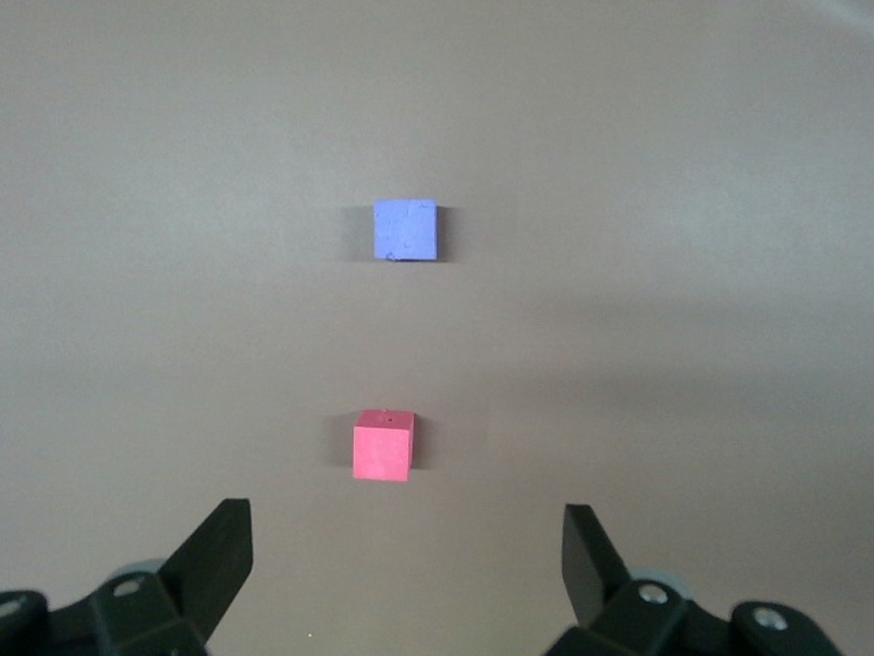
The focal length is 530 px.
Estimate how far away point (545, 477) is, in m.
0.629
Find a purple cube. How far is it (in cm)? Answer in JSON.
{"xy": [409, 228], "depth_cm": 53.2}
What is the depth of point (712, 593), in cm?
64.7
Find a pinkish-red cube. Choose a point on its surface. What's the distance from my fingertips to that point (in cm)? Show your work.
Where the fingertips would meet: at (408, 534), depth ≈ 16.4 cm
Pinkish-red cube: at (384, 446), depth ≈ 56.8 cm
Forward = object depth - fingertip depth = 56.8 - 16.4 = 40.4 cm
Right of the fingertips ≈ -5.1 cm
Down from the fingertips ≈ 5.8 cm
Straight-line distance = √(forward² + right² + down²) = √(40.4² + (-5.1)² + 5.8²) = 41.1 cm
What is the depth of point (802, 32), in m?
0.548
